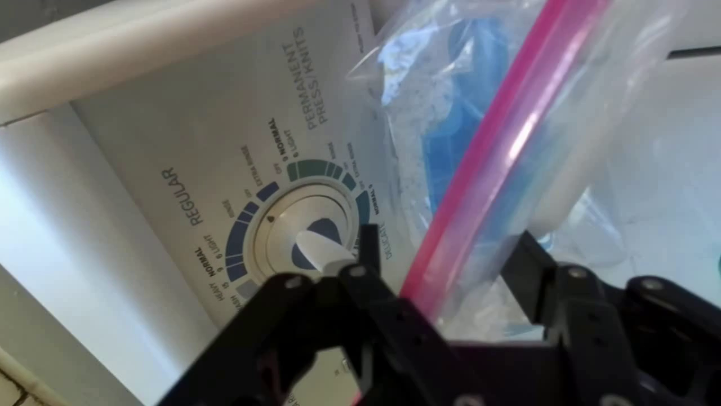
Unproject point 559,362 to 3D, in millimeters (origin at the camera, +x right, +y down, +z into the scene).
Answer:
(43, 34, 90)

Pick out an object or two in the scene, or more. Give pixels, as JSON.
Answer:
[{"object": "pink-edged plastic bag", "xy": [498, 150]}]

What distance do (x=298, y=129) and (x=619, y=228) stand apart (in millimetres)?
222

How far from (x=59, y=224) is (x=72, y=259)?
0.059ft

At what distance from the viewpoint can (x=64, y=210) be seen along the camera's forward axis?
165 mm

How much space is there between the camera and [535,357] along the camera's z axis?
92 mm

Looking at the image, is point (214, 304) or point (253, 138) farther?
point (214, 304)

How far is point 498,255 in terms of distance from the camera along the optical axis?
150 mm

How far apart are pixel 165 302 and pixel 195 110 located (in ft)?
0.316

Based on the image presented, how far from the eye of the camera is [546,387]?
8.3 centimetres

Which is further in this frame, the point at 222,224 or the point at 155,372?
the point at 155,372

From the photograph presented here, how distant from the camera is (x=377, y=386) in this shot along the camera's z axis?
8.5cm

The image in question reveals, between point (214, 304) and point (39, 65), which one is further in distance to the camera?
point (214, 304)

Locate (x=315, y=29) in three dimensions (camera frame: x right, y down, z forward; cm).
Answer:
(-2.3, -8.2, 19.5)

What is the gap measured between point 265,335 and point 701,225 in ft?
0.925

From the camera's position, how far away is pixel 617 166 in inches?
10.01

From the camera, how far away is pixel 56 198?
161mm

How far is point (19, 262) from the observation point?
18.5 centimetres
